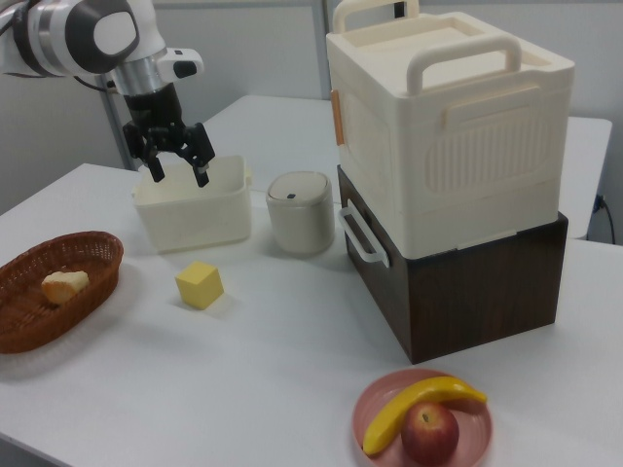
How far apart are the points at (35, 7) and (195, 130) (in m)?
0.258
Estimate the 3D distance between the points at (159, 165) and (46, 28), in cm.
30.8
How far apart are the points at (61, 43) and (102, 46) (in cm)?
4.6
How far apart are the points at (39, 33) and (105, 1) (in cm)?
8.9
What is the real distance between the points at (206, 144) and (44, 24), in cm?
27.5
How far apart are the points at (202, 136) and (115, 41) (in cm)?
19.8
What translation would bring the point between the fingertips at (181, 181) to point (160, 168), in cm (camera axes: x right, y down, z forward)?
-3.9, -2.2, 1.5
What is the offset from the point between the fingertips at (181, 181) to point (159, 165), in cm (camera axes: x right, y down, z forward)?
-4.0, -2.7, 1.2
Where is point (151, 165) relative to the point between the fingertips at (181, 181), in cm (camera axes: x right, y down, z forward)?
-4.8, -2.5, -0.4
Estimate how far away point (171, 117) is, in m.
0.877
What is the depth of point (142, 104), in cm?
85.1
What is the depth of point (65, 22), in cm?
70.0
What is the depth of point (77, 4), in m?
0.709
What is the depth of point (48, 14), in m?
0.713
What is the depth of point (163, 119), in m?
0.869
